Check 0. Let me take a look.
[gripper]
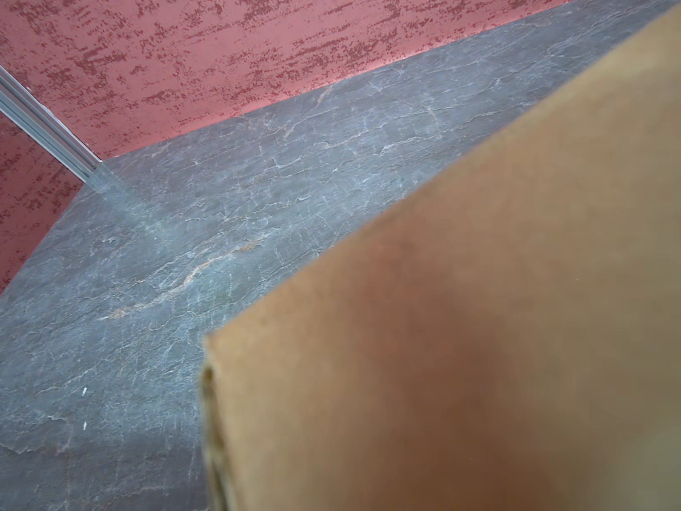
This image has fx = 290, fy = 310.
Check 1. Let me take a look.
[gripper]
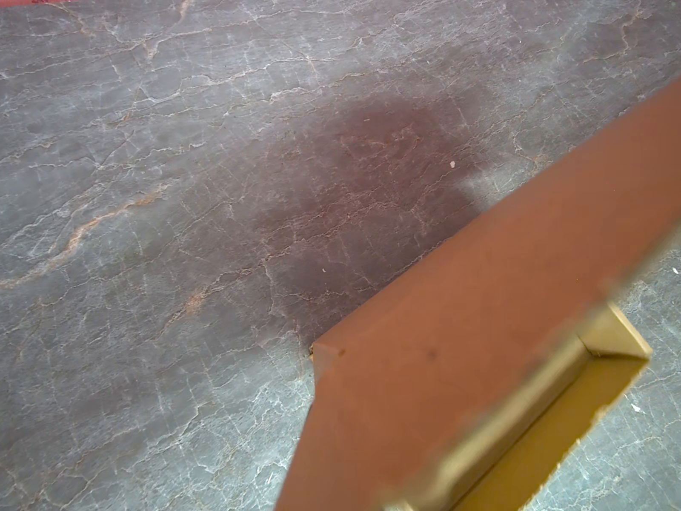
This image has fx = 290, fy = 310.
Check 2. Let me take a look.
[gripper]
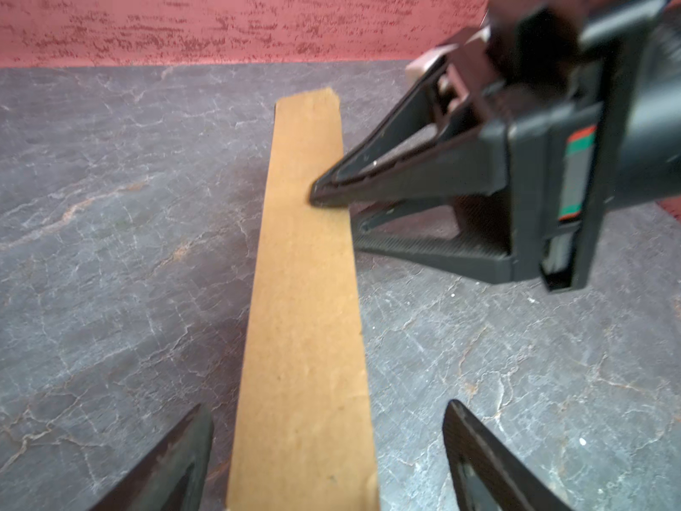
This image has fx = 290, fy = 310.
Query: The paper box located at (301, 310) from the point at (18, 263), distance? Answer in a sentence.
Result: That's roughly 28 centimetres.
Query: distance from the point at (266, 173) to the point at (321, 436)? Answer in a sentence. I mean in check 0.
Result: They're about 29 centimetres apart.
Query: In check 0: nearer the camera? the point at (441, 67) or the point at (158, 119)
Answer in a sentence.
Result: That would be the point at (441, 67).
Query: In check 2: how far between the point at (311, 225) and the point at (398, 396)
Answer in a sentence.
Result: My estimate is 17 centimetres.
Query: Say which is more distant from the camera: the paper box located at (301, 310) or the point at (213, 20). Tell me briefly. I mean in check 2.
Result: The point at (213, 20), by depth.
